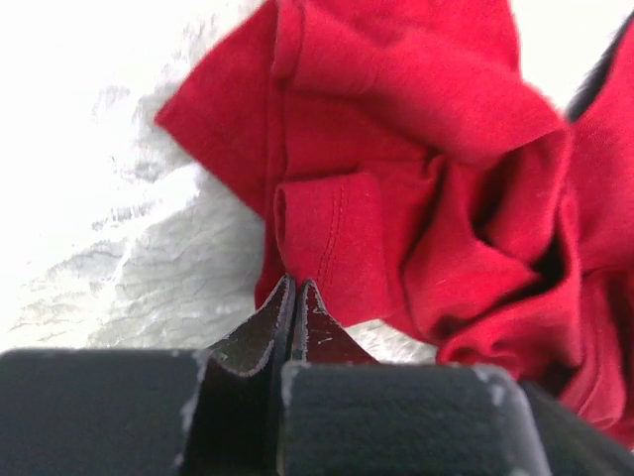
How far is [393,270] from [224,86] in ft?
0.36

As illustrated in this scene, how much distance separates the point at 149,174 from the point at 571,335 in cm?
21.1

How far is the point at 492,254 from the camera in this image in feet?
0.55

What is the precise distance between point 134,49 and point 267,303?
0.305 ft

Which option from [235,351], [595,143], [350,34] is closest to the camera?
[235,351]

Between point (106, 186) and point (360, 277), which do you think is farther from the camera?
point (360, 277)

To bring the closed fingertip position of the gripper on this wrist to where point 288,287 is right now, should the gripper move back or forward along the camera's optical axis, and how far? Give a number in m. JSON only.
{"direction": "back", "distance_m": 0.018}

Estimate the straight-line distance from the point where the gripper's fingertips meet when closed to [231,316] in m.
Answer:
0.05

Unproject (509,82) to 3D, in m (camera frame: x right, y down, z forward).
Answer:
(0.070, -0.057, 0.138)

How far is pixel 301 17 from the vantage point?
0.11 metres

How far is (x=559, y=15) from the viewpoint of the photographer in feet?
0.65

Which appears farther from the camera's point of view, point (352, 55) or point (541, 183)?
point (541, 183)

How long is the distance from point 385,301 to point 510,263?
59 millimetres

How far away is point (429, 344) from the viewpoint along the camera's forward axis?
9.82 inches

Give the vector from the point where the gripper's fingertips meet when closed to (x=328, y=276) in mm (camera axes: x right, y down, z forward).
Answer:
(11, -3, 6)

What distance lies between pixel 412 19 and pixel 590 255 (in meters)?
0.19

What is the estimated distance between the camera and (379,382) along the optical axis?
0.106 feet

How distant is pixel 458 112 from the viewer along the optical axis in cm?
13.7

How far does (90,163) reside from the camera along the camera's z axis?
131mm

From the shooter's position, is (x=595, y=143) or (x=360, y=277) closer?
(x=360, y=277)

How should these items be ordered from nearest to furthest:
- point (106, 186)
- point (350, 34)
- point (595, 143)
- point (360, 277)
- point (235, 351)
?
1. point (235, 351)
2. point (350, 34)
3. point (106, 186)
4. point (360, 277)
5. point (595, 143)

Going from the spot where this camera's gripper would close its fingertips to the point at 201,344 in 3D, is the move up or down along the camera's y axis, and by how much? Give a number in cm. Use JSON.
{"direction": "down", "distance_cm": 3.0}

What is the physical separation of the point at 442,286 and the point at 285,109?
0.10 meters

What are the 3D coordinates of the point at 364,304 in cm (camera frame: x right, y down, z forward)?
(2.1, 2.8, 16.8)

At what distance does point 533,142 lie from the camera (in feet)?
0.53

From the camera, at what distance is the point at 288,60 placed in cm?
11.6

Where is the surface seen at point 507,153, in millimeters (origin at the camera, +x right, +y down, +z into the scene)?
(85, -39, 170)
